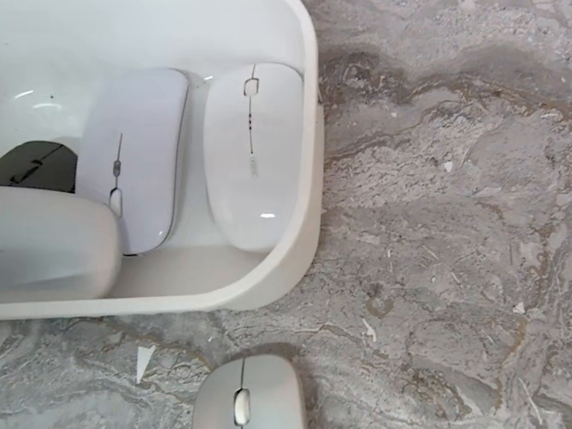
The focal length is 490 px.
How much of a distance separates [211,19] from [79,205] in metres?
0.12

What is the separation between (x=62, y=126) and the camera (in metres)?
0.37

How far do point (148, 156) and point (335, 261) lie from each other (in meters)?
0.12

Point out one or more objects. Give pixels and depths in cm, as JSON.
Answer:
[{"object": "white mouse", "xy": [4, 244], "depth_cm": 27.8}]

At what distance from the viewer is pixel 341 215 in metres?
0.29

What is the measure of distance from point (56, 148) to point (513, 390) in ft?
0.96

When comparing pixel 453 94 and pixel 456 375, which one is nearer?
pixel 456 375

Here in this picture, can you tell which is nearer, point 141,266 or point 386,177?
point 386,177

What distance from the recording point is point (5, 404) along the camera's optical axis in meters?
0.31

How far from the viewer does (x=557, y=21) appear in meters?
0.28

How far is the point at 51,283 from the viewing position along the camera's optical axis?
275 mm

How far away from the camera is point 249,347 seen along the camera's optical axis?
0.908ft

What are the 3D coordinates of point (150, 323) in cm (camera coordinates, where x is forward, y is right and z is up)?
(30.1, -7.1, -5.8)

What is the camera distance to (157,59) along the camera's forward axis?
0.34 m

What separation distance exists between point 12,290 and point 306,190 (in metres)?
0.15

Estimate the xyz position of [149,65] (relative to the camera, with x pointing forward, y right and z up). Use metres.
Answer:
(0.349, -0.078, 0.085)

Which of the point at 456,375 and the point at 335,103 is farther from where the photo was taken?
the point at 335,103

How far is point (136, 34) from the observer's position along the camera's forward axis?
0.33 m
